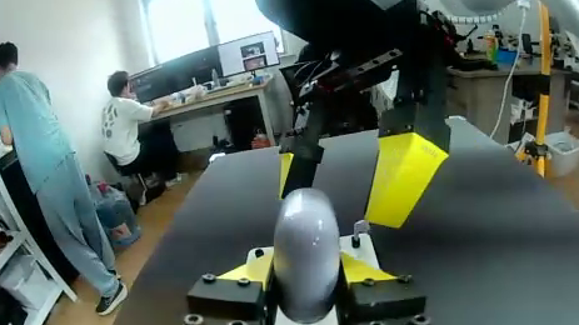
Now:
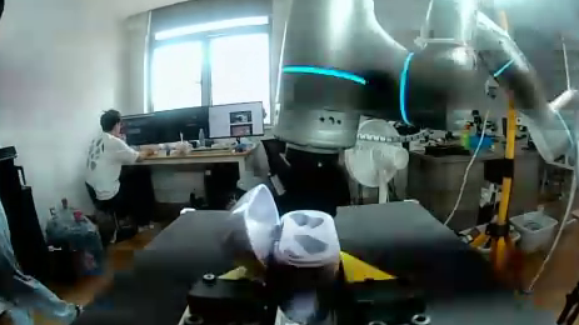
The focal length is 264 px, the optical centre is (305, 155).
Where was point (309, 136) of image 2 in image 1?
moved
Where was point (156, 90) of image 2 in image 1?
[159, 41]
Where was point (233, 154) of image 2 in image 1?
[250, 88]
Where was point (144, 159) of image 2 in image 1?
[159, 112]
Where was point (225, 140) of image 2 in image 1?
[240, 76]
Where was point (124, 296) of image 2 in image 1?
[164, 279]
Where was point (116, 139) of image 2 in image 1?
[128, 100]
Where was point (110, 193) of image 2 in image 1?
[131, 155]
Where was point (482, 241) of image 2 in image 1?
[521, 161]
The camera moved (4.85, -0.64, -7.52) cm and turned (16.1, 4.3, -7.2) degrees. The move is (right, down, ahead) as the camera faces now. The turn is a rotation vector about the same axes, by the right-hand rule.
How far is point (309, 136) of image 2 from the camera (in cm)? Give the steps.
In image 1: it moved, so can't triangulate
Estimated depth ≈ 25.8 cm
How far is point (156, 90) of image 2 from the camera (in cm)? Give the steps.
In image 1: (159, 41)
Lens distortion: too large to triangulate
Estimated depth ≈ 278.0 cm
